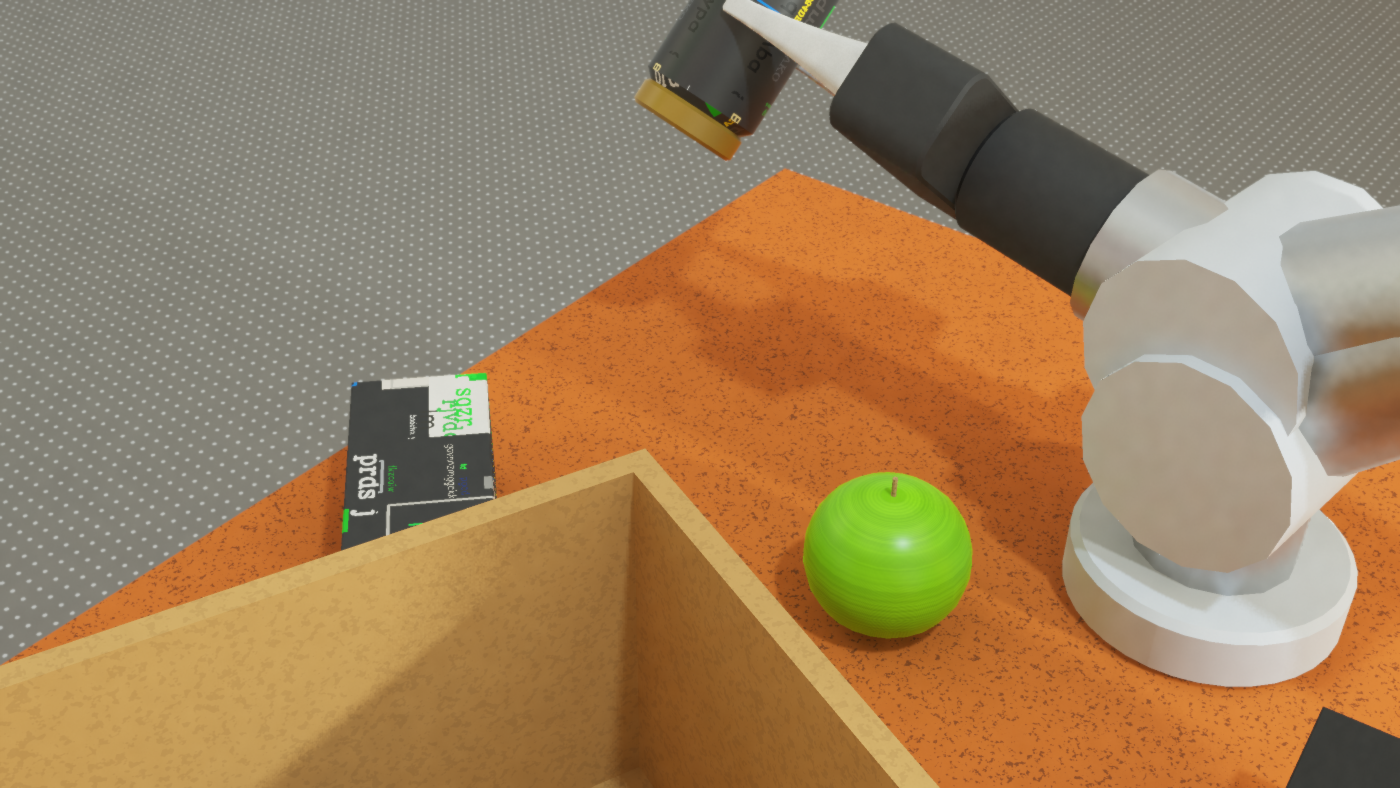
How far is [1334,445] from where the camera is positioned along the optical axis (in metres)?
0.654

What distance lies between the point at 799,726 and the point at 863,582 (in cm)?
20.0

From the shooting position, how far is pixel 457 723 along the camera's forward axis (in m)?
0.617

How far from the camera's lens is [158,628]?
523 millimetres

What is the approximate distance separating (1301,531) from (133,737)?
51.3 centimetres

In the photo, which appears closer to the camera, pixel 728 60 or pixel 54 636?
pixel 54 636

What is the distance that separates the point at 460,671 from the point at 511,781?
0.075 m

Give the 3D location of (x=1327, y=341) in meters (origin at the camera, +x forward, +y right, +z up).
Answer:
(0.636, 0.255, 0.021)

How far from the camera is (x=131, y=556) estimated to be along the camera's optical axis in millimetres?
1836

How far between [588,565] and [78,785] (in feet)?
0.643

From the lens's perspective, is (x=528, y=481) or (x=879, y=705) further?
(x=528, y=481)

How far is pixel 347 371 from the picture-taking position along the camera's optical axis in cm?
214.3

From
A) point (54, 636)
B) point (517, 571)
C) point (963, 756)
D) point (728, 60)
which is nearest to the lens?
point (517, 571)

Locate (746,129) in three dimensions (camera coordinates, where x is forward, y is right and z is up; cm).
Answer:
(84.1, 2.5, 14.2)

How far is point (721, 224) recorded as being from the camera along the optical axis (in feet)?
3.555

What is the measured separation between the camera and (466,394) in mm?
801

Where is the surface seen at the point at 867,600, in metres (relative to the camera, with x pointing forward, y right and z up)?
(0.720, 0.077, -0.095)

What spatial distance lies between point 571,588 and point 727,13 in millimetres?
351

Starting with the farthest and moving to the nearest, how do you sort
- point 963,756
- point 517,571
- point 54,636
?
point 54,636 → point 963,756 → point 517,571

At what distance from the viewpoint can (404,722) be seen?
60.1cm

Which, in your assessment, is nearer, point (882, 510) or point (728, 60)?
point (882, 510)

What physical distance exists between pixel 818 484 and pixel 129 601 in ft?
1.184

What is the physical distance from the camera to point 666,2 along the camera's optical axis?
321.1 cm
